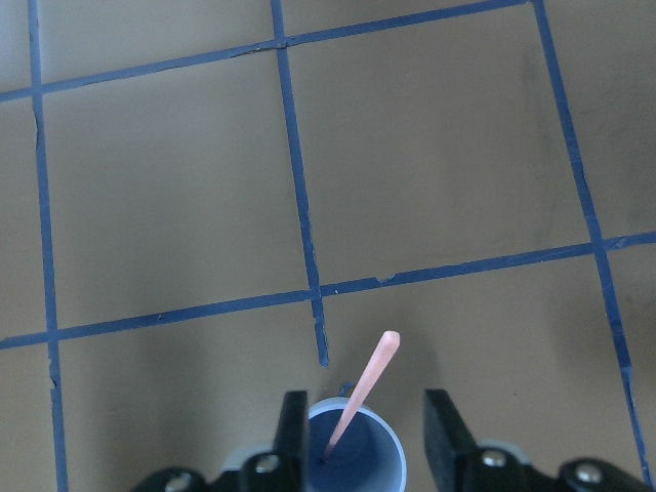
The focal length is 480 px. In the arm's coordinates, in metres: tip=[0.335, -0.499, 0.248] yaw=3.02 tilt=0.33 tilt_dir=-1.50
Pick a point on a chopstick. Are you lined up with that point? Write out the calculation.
Chopstick: at (365, 388)
Going straight down, the gripper lands at: (366, 392)
Gap right in the image ~ 0.000 m
Gap up in the image ~ 0.001 m
Image right, in the arm's axes = (cos(yaw), sin(yaw)) = (cos(3.02), sin(3.02)) = (-0.993, 0.121)
Image up, in the arm's axes = (-sin(yaw), cos(yaw)) = (-0.121, -0.993)
Move = gap right * image right + gap up * image up = 0.000 * (-0.993, 0.121) + 0.001 * (-0.121, -0.993) = (0.000, -0.001) m
Goal = tip + move = (0.335, -0.499) + (0.000, -0.001) = (0.335, -0.500) m
Distance to move = sqrt(0.000**2 + (-0.001)**2) = 0.001 m
Lined up (within 0.02 m)? 0.001 < 0.02, so yes
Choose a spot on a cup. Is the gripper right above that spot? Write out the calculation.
Cup: at (354, 461)
Going straight down, the gripper lands at: (366, 392)
Gap right in the image ~ -0.013 m
Gap up in the image ~ -0.066 m
Image right, in the arm's axes = (cos(yaw), sin(yaw)) = (cos(3.02), sin(3.02)) = (-0.993, 0.121)
Image up, in the arm's axes = (-sin(yaw), cos(yaw)) = (-0.121, -0.993)
Move = gap right * image right + gap up * image up = -0.013 * (-0.993, 0.121) + (-0.066) * (-0.121, -0.993) = (0.021, 0.064) m
Goal = tip + move = (0.335, -0.499) + (0.021, 0.064) = (0.356, -0.435) m
Distance to move = sqrt(0.021**2 + 0.064**2) = 0.067 m
Lined up (within 0.02 m)? 0.067 >= 0.02, so no
